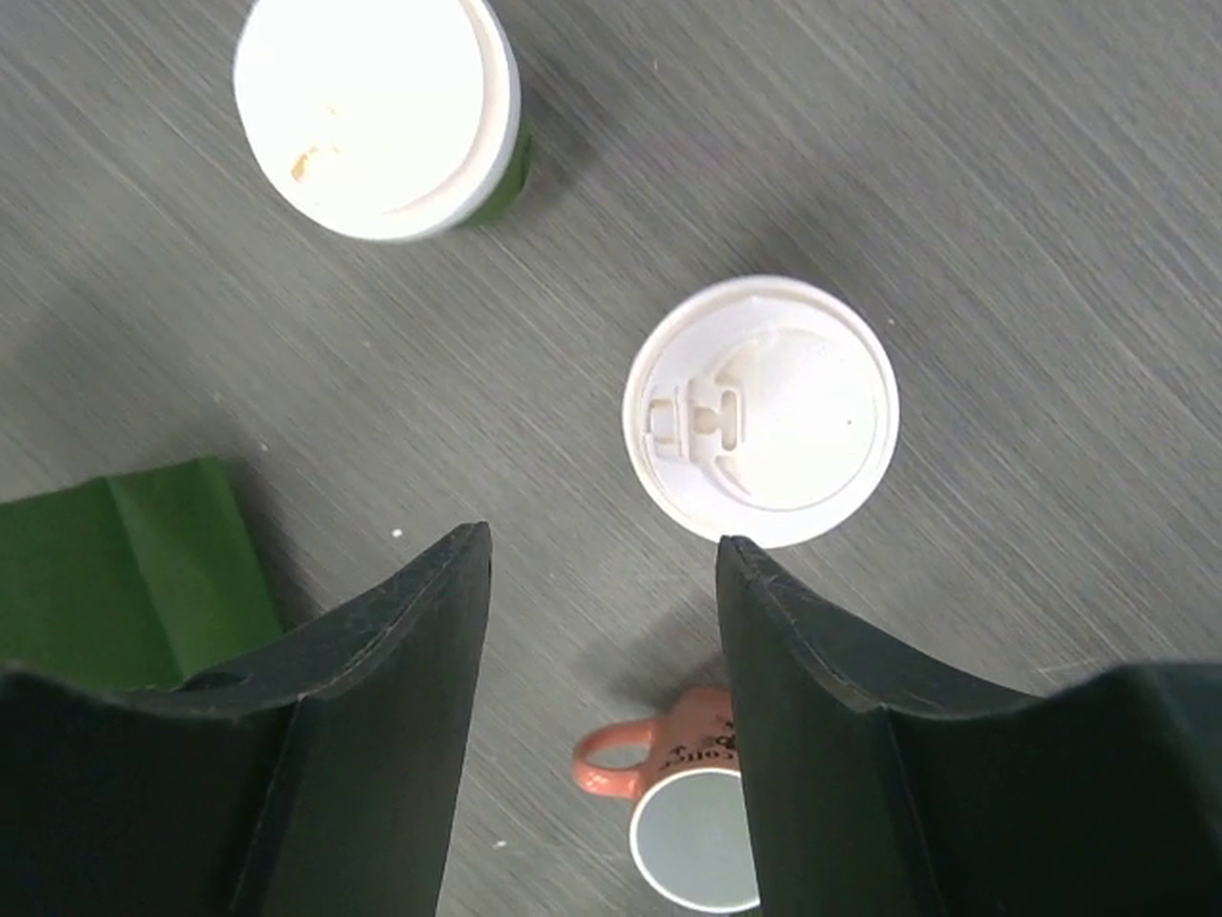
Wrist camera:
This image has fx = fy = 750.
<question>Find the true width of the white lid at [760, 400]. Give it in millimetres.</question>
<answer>Roughly 87 millimetres.</answer>
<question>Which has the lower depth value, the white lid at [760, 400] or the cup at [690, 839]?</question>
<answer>The white lid.</answer>
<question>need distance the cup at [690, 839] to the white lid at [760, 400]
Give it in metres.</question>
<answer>Roughly 0.197 metres.</answer>
